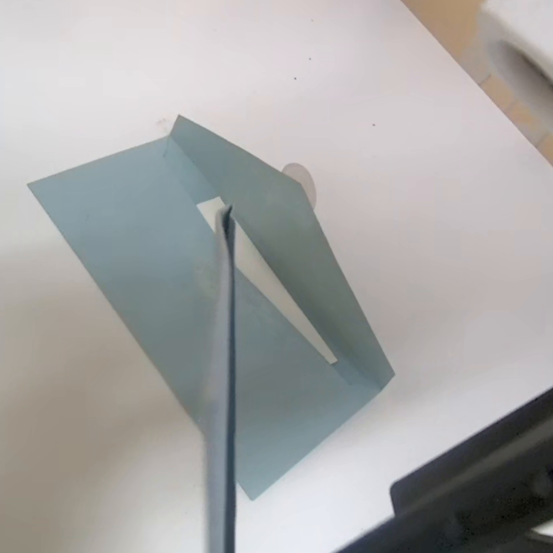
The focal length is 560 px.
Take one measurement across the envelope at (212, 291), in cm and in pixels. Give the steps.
Real size ≈ 12.1 cm
Endpoints: (138, 344), (316, 219)
Apparent size = √((316 - 138)² + (344 - 219)²) = 218 px
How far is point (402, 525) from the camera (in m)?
0.097
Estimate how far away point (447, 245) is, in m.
0.430
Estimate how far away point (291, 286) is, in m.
0.352
